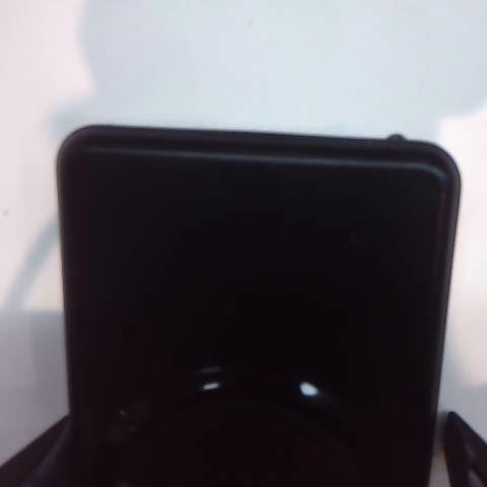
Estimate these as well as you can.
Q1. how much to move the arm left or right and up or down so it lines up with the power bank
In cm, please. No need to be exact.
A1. 0 left; 3 up

